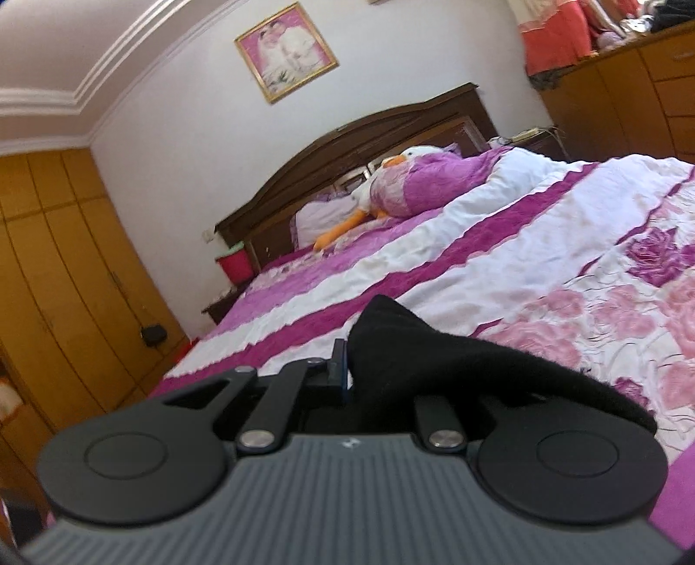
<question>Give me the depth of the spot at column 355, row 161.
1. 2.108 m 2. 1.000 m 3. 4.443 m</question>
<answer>1</answer>
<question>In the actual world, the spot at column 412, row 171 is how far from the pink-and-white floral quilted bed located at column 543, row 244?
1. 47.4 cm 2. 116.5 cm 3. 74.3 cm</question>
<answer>3</answer>
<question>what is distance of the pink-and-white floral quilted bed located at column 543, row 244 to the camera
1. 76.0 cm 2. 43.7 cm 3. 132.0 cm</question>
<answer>2</answer>
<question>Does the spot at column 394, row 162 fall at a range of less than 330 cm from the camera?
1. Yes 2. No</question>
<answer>1</answer>
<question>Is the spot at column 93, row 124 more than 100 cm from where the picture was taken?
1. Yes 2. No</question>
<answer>1</answer>
